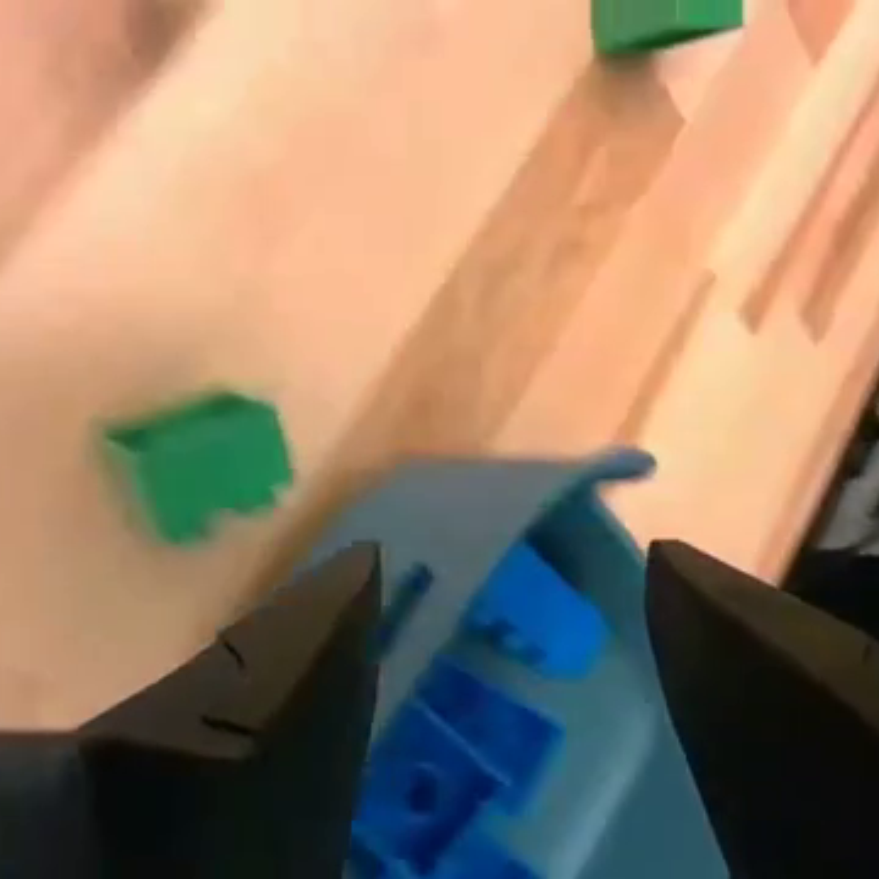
Q: Is the small green block at (198,452) left or right of the gripper, and by how much? I need it in cm. No need to be exact. Leave out the unit. Count right as positive.
A: -6
Q: how much to move the arm left or right and up or down so it lines up with the blue block at (535,618)
I need it in cm. No need to be exact. Leave out the unit. Count right and up as positive.
A: [2, -6]
Q: Along the gripper's pointing direction, would the small green block at (198,452) lie beyond a 3.3 cm advance?
A: yes
